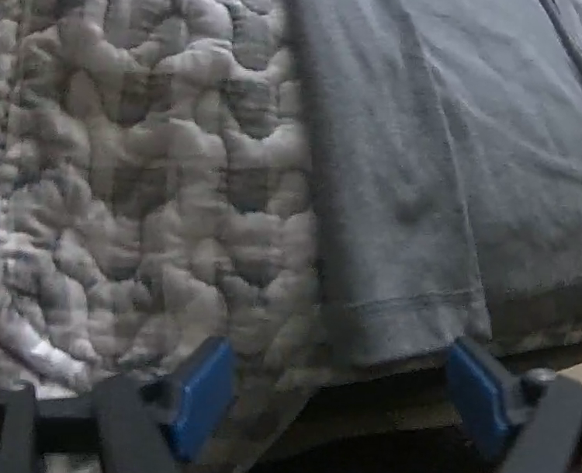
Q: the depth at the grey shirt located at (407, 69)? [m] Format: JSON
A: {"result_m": 0.247}
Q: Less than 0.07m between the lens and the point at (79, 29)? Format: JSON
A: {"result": false}
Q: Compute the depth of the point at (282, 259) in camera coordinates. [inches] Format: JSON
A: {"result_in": 7.9}
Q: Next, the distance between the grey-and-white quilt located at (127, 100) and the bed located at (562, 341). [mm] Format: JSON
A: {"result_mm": 282}
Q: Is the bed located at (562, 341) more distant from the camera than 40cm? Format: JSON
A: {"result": false}
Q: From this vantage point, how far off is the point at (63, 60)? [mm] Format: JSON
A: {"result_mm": 173}
